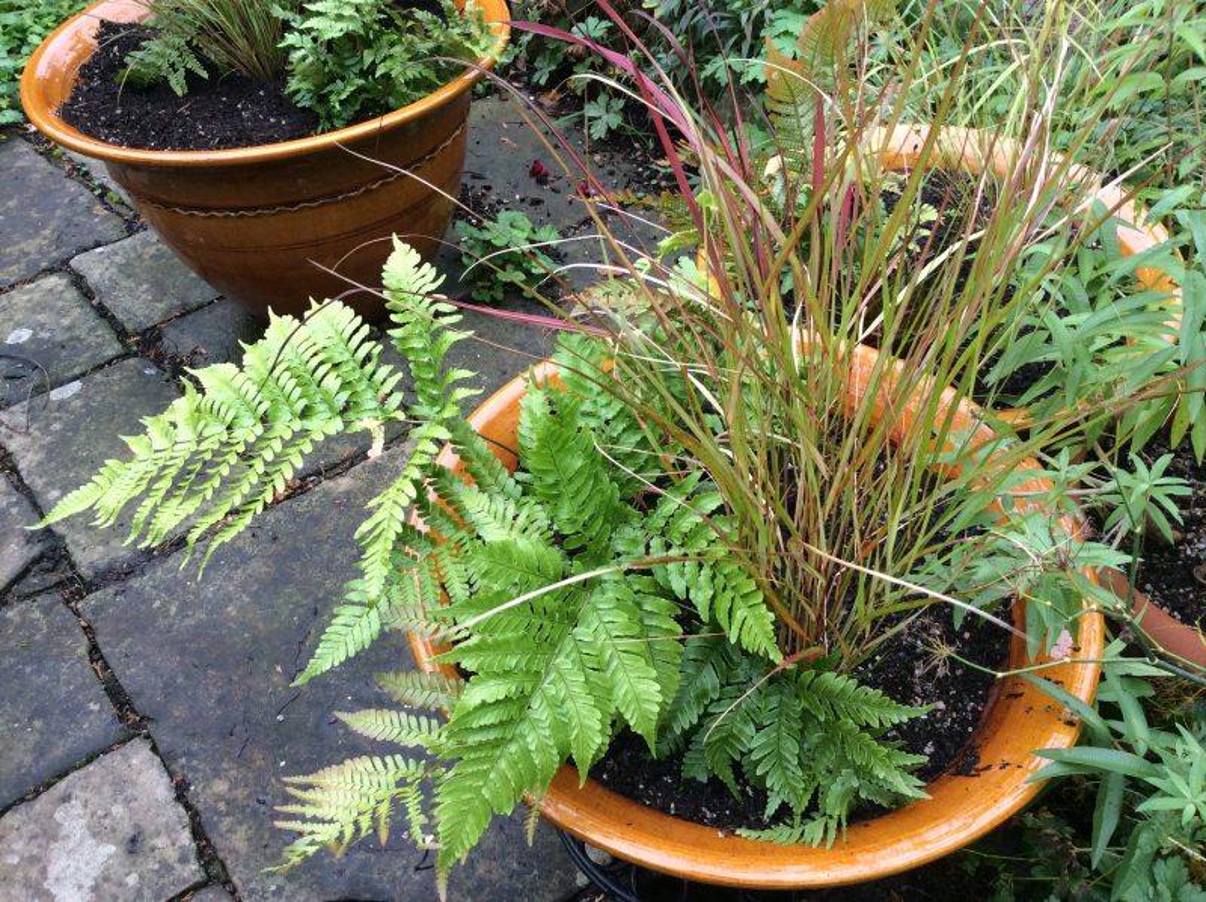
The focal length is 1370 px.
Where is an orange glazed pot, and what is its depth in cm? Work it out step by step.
Pixel: (875, 836)
Edge pixels: (416, 661), (1068, 745)
Size in pixels = sqrt((1068 - 416)^2 + (745 - 661)^2) = 657 px
Physical size: about 40.0 cm
Depth = focal length * physical size / size in pixels = 1370 * 40.0 / 657 = 83.4 cm
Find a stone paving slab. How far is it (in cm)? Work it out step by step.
Pixel: (142, 281)
Edge pixels: (71, 261), (213, 299)
Size in pixels = sqrt((213 - 71)^2 + (299 - 261)^2) = 147 px
Physical size: about 17.6 cm
Depth = focal length * physical size / size in pixels = 1370 * 17.6 / 147 = 164.0 cm
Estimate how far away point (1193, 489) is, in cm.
109.8
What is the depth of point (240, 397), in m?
0.842
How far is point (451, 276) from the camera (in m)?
1.628
